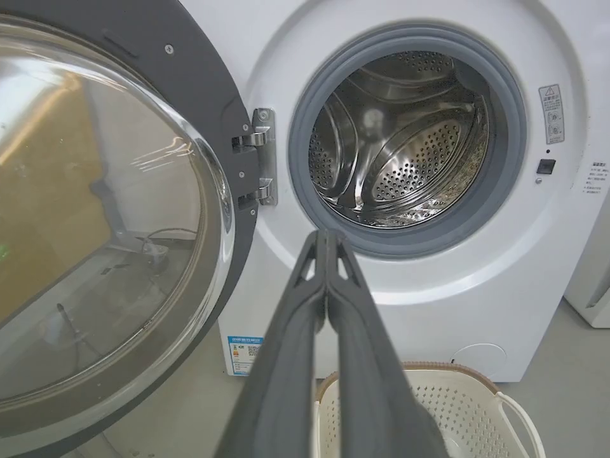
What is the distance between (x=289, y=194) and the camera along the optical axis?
1.561 ft

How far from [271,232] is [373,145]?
42.4 cm

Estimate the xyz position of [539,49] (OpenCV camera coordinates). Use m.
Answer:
(0.292, -0.224, 0.348)

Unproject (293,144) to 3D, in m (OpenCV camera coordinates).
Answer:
(-0.016, -0.119, 0.440)

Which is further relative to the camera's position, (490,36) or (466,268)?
(466,268)

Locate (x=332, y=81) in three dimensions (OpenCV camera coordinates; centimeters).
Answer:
(3.5, -19.1, 39.6)

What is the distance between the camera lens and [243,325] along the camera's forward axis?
0.58m

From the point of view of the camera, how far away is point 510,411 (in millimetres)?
476

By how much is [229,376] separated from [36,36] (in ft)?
2.15

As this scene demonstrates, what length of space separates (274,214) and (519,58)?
0.39m

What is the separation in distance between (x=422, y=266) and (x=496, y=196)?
6.30 inches

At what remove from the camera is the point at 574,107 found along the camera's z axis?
36.9cm

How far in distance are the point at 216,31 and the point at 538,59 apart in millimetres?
400

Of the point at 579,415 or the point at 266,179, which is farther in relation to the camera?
the point at 579,415

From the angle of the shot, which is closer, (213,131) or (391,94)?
(213,131)

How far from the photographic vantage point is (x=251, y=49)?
377 millimetres

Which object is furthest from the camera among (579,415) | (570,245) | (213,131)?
(579,415)

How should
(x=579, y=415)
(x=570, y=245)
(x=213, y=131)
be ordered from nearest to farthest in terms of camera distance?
(x=213, y=131) → (x=570, y=245) → (x=579, y=415)

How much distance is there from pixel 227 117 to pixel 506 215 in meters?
0.43

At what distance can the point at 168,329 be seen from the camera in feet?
1.21

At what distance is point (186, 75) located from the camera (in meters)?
0.30

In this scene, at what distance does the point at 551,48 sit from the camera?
0.34m

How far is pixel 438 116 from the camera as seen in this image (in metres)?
0.72
